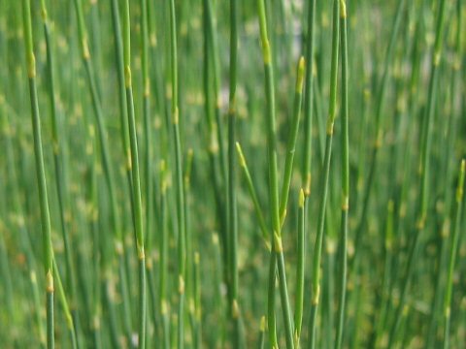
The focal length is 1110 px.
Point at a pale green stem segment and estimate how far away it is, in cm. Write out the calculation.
Location: (291, 142)
Endpoints: (282, 224), (303, 57)
Size in the image = √((303 - 282)² + (224 - 57)²) = 168 px
Physical size ≈ 3.5 cm
Distance from the camera = focal length · physical size / size in the image = 1110 · 3.5 / 168 = 23.1 cm
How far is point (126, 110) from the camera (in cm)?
24.1
